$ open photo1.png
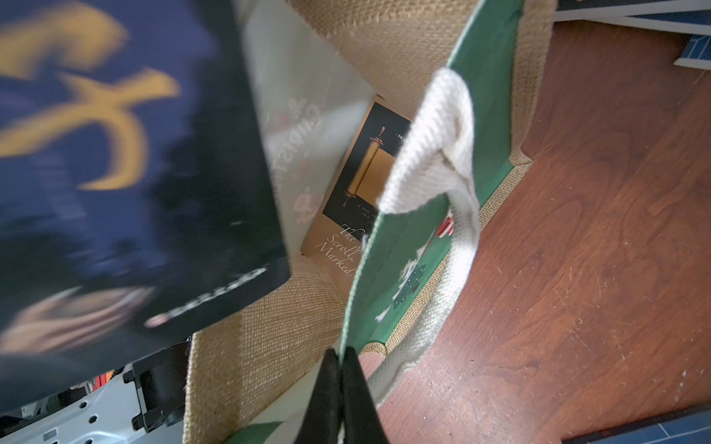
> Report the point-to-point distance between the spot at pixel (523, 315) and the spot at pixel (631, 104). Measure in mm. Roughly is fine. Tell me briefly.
Just about 191 mm.
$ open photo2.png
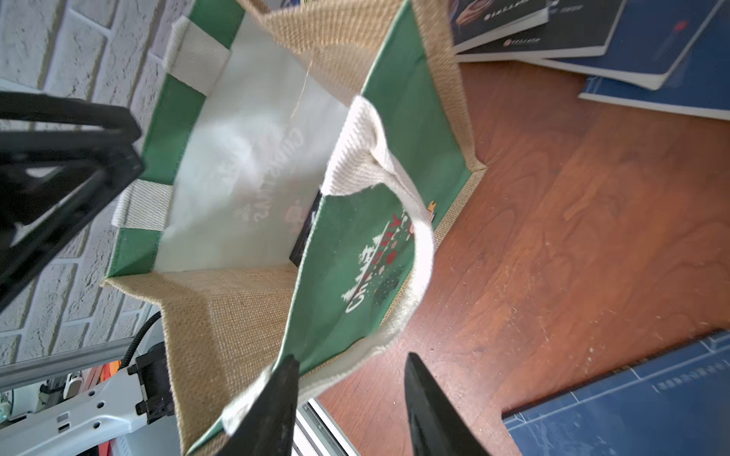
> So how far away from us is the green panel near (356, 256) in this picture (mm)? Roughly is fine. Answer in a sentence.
The camera is 155 mm from the green panel near (356, 256).
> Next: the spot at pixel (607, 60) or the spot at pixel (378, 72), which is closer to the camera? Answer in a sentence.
The spot at pixel (378, 72) is closer to the camera.
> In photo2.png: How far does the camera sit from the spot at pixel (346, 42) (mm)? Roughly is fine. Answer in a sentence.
It's 143 mm away.
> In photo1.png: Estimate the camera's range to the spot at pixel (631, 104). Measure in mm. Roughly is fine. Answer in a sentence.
It's roughly 221 mm from the lens.
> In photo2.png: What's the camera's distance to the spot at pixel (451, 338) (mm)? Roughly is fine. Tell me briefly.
292 mm, roughly.
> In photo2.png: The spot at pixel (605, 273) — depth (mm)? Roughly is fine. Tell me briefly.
Somewhere near 233 mm.
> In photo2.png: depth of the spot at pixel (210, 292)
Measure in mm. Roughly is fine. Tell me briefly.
Around 243 mm.
